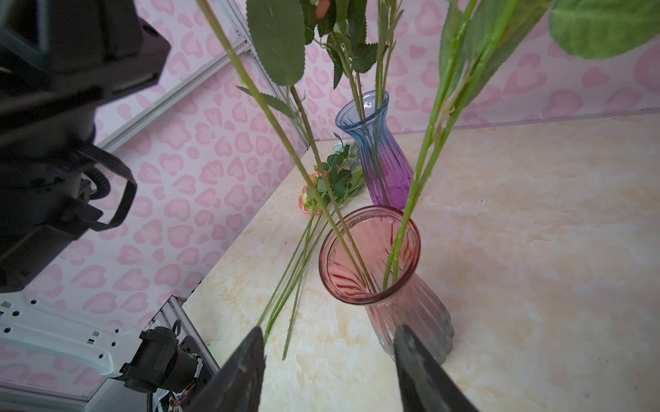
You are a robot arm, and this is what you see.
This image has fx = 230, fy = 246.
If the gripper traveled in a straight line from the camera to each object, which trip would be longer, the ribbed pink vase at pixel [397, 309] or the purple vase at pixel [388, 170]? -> The purple vase
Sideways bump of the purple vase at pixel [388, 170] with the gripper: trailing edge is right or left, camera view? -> Left
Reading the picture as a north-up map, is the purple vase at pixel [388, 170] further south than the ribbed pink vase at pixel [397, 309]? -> No
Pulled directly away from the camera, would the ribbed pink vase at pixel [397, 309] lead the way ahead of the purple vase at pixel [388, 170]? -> No
